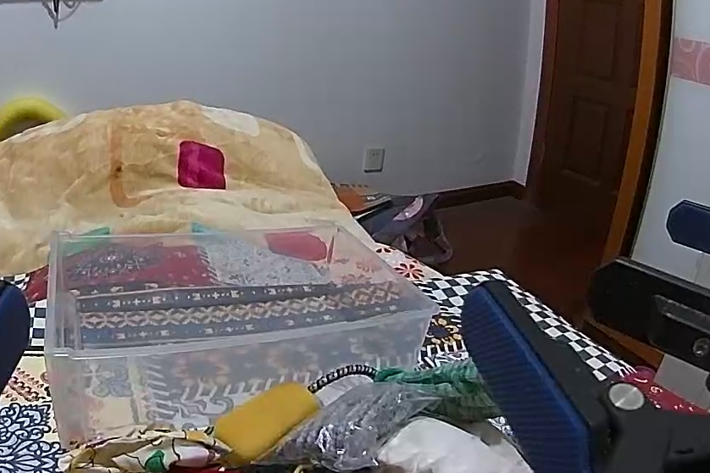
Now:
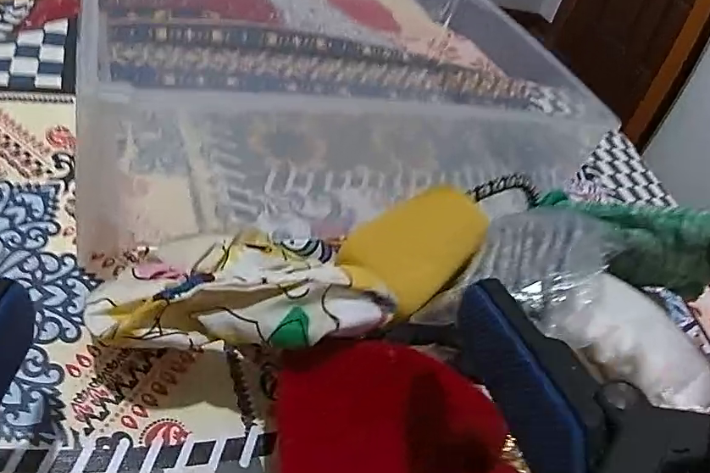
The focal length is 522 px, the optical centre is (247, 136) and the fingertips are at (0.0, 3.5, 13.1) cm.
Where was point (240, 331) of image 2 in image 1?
[132, 464]
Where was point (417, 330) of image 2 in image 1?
[258, 467]
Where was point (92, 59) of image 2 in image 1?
[52, 340]
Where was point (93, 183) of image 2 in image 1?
[63, 403]
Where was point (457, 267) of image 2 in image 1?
[284, 430]
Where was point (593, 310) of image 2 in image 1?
[405, 444]
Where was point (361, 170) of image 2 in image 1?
[253, 381]
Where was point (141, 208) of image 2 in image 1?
[100, 416]
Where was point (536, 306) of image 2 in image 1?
[328, 446]
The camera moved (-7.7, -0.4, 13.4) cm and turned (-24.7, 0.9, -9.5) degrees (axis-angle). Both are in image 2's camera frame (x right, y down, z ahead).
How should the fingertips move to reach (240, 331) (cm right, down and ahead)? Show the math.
Same point in image 1: (132, 464)
Lens distortion: too large to triangulate
Depth by eye ≈ 12.7 cm
Right of the camera ≈ -0.2 cm
Down from the camera ≈ 5.0 cm
From the fingertips = (right, down, depth) - fingertips = (-0.2, 5.0, 12.7) - (0.0, 3.5, 13.1) = (-0.2, 1.5, -0.4) cm
Between the fingers? maybe
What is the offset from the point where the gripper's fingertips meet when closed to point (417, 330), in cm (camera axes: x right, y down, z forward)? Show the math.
Same point in image 1: (258, 467)
Lens distortion: too large to triangulate
Depth by eye ≈ 16.0 cm
Right of the camera ≈ 5.7 cm
Down from the camera ≈ 6.5 cm
From the fingertips = (right, down, depth) - fingertips = (5.7, 6.5, 16.0) - (0.0, 3.5, 13.1) = (5.7, 3.0, 2.9) cm
Between the fingers? no
